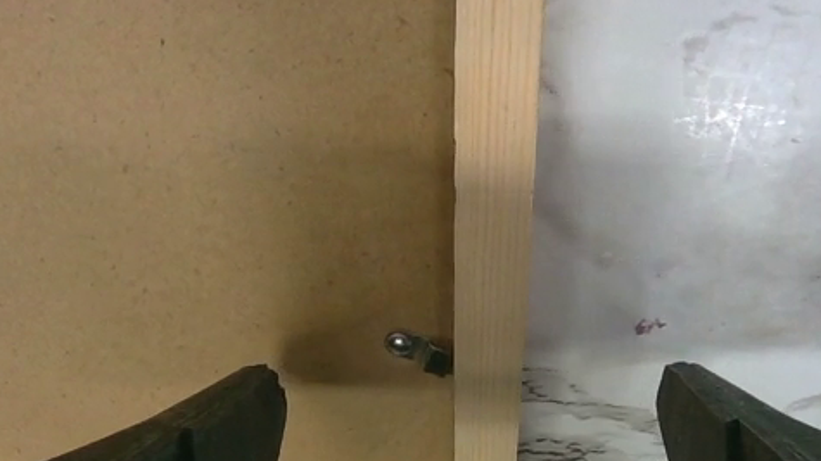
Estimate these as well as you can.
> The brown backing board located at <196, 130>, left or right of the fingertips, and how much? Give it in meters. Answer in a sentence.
To be in line with the brown backing board located at <196, 130>, the fingertips should slide 0.054 m left.
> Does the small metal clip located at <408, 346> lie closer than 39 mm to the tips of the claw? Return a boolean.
true
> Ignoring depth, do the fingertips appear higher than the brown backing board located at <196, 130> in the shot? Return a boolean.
False.
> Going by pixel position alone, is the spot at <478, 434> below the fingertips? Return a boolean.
True.
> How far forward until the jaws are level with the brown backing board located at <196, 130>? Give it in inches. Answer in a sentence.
Measured along the approach axis, the fingertips are short of the brown backing board located at <196, 130> by 1.3 in.
